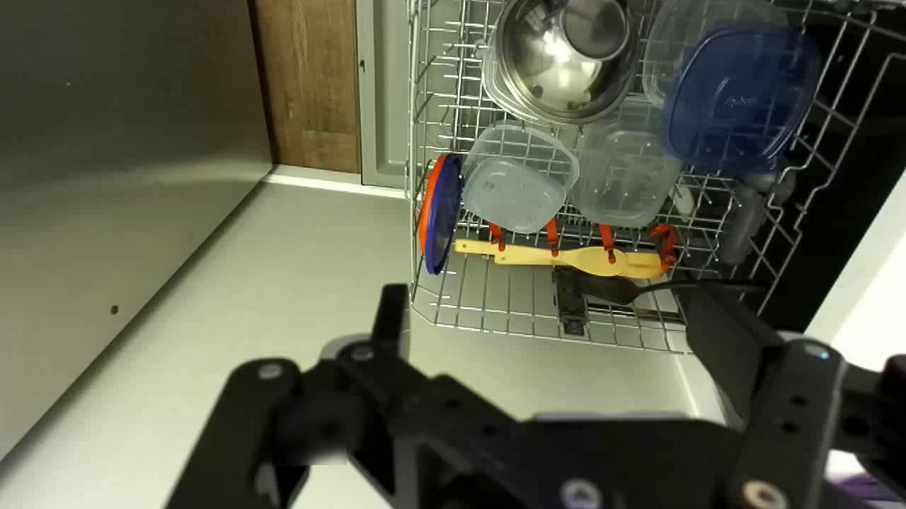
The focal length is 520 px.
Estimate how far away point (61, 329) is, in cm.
73.9
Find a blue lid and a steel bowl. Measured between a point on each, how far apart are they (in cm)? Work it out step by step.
Blue lid: at (742, 99), depth ≈ 63.6 cm
Steel bowl: at (566, 61), depth ≈ 65.3 cm
Difference in the image plane ≈ 21.9 cm
Depth difference = 65.3 - 63.6 = 1.7 cm
Distance = √(difference in the image plane² + depth difference²) = √(21.9² + 1.7²) = 22.0 cm
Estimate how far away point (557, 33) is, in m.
0.641
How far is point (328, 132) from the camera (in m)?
1.494
